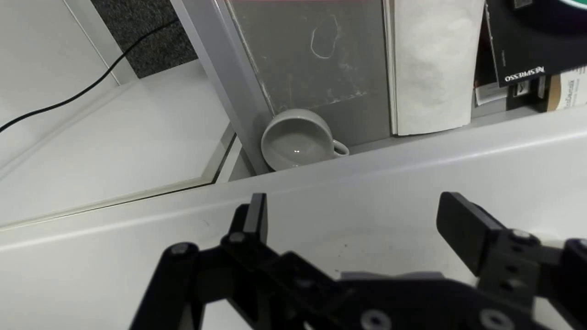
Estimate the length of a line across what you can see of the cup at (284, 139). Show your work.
Real size: about 9.4 cm
Opposite edges: (260, 145), (330, 130)
Size in the image = sqrt((330 - 260)^2 + (145 - 130)^2) = 72 px
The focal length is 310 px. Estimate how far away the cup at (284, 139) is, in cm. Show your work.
Distance from the camera = focal length * real size / size in the image = 310 * 9.4 / 72 = 40.5 cm
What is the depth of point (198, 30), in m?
0.334
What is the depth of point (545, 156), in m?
0.231
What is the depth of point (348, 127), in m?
0.452
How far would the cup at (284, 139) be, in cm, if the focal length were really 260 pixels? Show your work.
Distance from the camera = focal length * real size / size in the image = 260 * 9.4 / 72 = 33.9 cm
